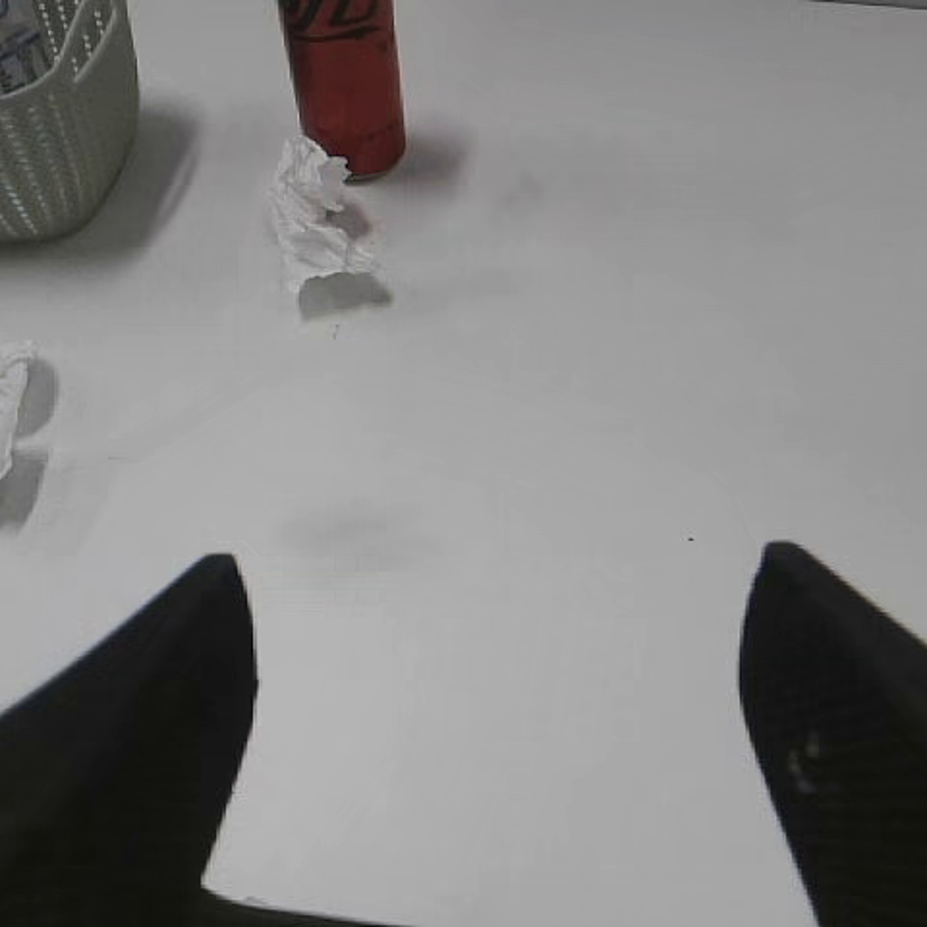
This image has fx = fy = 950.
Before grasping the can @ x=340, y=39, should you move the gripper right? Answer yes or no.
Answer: No
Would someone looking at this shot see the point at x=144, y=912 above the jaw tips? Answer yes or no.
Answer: No
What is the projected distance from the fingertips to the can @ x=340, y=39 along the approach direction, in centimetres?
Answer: 39.3 cm
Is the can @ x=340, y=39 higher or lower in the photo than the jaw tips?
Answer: Higher
